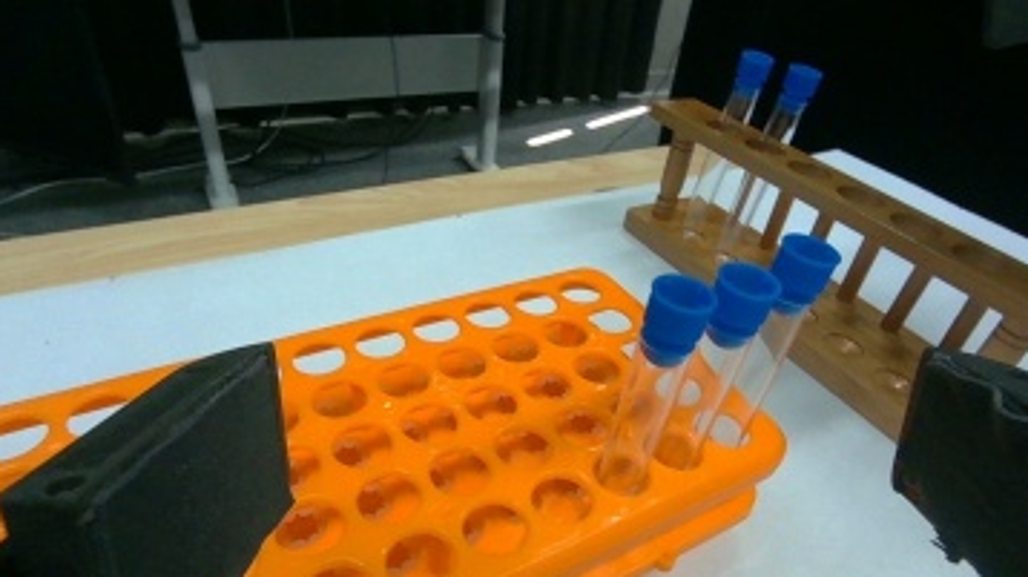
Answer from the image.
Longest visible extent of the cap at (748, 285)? 0.021 m
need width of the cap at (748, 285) 0.012 m
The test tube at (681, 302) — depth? 0.155 m
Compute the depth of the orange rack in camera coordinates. 0.170 m
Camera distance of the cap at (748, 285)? 0.159 m
